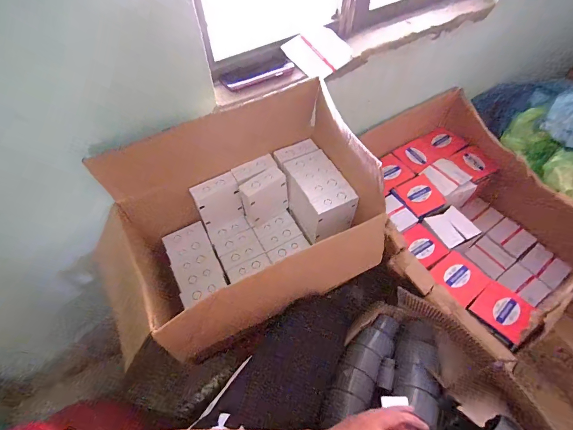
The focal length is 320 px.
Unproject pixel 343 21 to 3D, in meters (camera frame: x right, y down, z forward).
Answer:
(0.136, -0.459, 0.762)

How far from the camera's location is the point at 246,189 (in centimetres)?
72.9

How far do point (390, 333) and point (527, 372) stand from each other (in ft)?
1.182

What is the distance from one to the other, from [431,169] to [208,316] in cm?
84.8

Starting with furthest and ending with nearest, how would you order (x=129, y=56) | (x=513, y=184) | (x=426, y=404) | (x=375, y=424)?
1. (x=513, y=184)
2. (x=426, y=404)
3. (x=129, y=56)
4. (x=375, y=424)

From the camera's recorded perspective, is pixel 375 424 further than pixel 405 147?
No

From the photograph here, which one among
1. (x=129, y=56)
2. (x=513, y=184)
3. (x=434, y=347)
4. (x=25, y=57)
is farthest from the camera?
(x=513, y=184)

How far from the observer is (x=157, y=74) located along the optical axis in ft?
2.103

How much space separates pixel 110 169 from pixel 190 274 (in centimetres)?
28.3

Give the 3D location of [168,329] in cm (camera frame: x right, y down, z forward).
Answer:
(-19.0, 18.6, 52.1)

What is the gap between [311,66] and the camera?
0.703 m

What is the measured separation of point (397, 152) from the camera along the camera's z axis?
3.628ft

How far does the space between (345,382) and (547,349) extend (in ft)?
1.675

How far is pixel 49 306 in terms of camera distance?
70.3 cm

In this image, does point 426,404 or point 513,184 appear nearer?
point 426,404

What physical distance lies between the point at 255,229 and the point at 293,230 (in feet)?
0.313

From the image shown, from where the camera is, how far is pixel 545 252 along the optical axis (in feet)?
3.438

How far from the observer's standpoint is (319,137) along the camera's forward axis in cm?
78.2

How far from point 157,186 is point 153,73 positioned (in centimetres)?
23.7

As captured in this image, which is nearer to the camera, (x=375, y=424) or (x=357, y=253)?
(x=375, y=424)

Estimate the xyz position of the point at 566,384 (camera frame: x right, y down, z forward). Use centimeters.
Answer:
(67.1, 40.7, 77.0)

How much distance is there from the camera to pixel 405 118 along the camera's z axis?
1.115 meters

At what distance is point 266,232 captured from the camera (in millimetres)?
807
